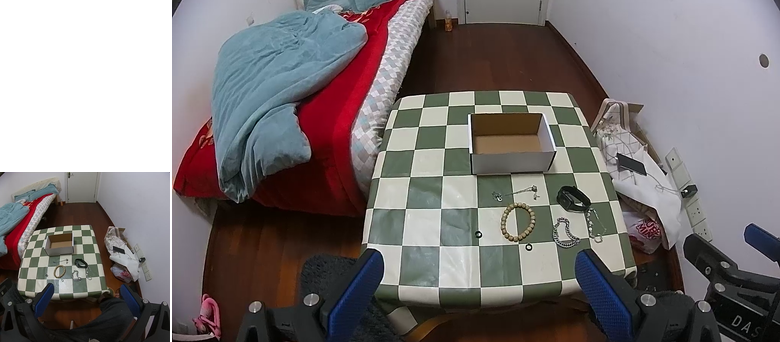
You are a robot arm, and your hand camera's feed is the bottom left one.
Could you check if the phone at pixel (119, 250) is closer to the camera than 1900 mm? yes
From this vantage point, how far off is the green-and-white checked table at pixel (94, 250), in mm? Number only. 541
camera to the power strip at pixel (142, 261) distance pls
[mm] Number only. 693
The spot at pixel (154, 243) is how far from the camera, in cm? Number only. 54.2
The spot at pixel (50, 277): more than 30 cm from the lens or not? yes
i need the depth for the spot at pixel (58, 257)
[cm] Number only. 49.8
